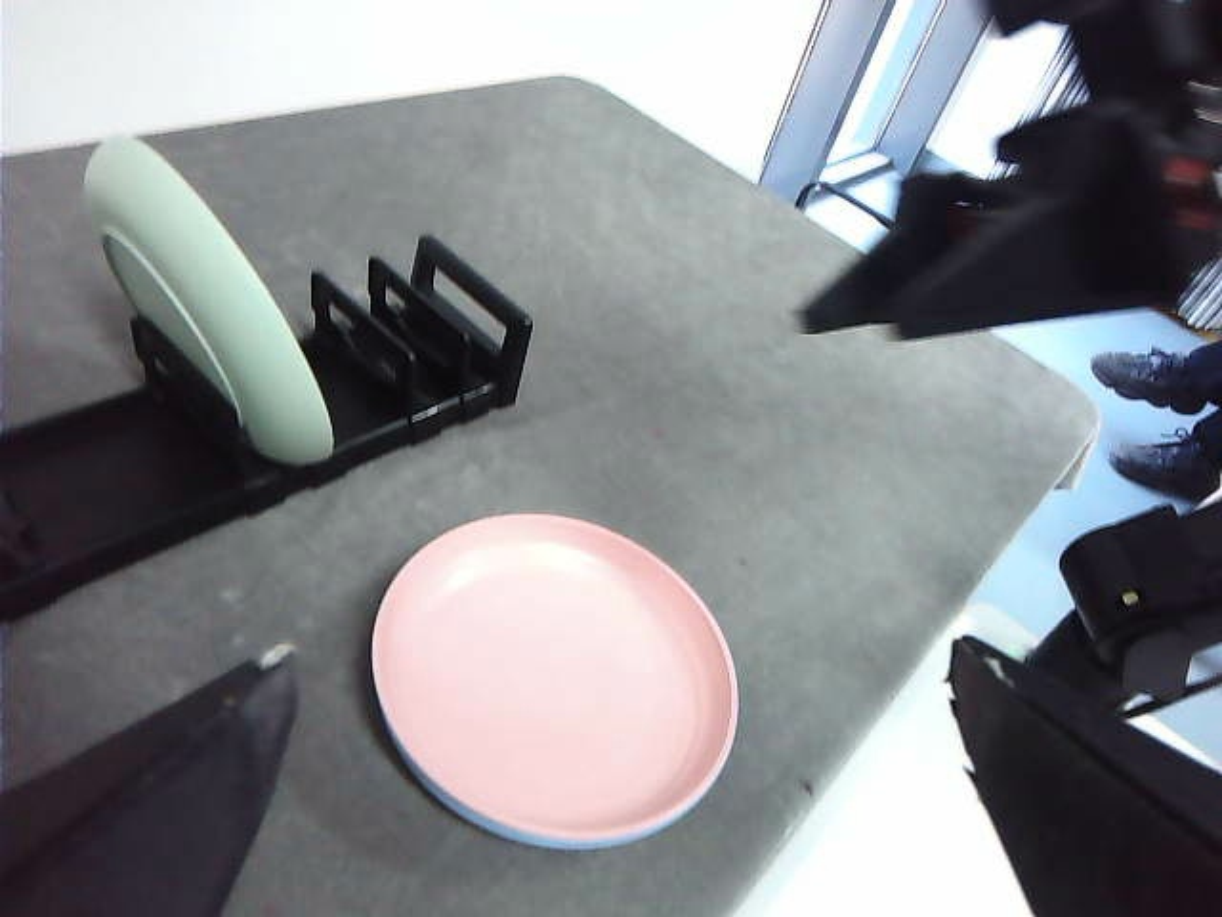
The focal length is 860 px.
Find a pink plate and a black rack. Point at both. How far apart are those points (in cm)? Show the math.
Pink plate: at (558, 688), depth ≈ 48.7 cm
Black rack: at (107, 482), depth ≈ 50.5 cm
Difference across the image ≈ 28.7 cm
Depth difference = 50.5 - 48.7 = 1.8 cm
Total distance = sqrt(difference across the image^2 + depth difference^2) = sqrt(28.7^2 + 1.8^2) = 28.8 cm
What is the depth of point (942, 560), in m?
0.663
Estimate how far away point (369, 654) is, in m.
0.480
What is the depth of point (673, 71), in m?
1.353
